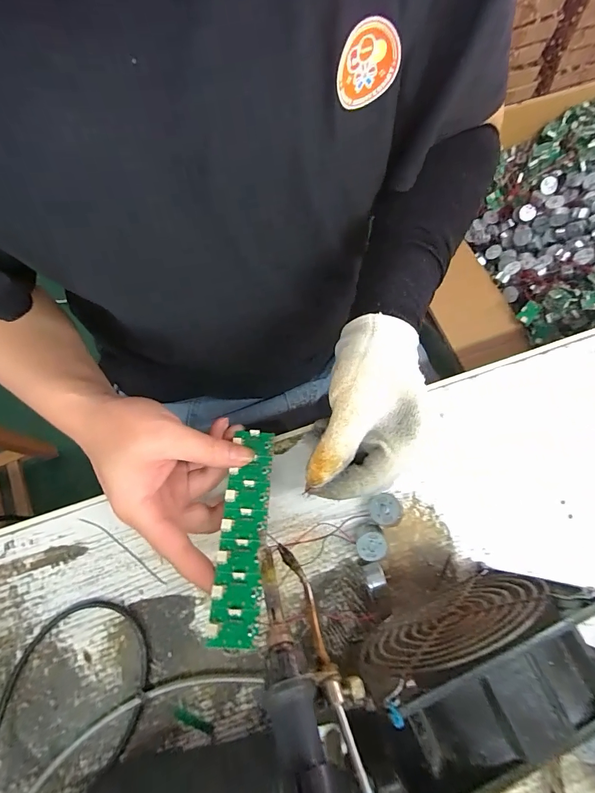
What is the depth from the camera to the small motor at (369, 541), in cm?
27.9
